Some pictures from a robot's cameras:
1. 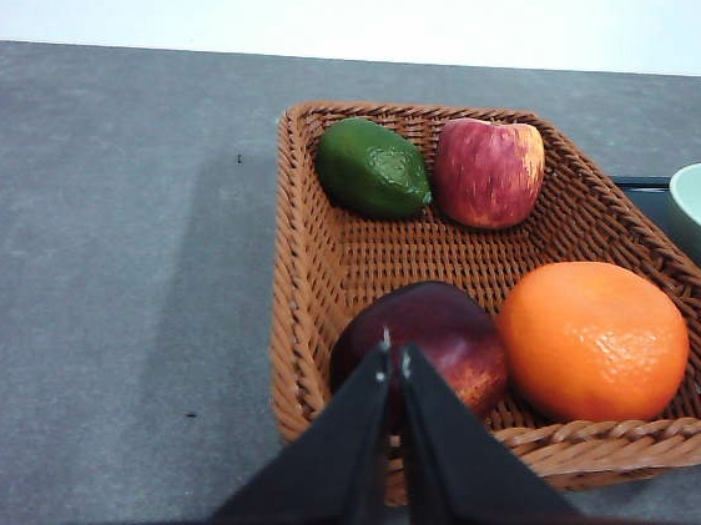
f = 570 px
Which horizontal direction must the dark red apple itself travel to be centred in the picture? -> left
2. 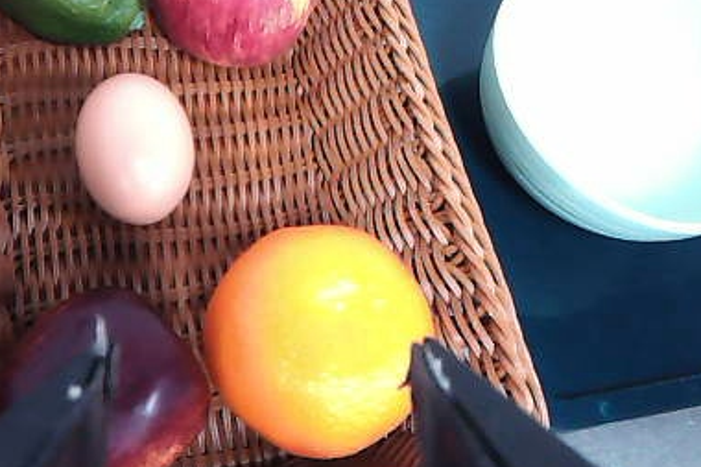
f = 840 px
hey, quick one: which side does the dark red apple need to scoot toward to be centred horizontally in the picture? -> right
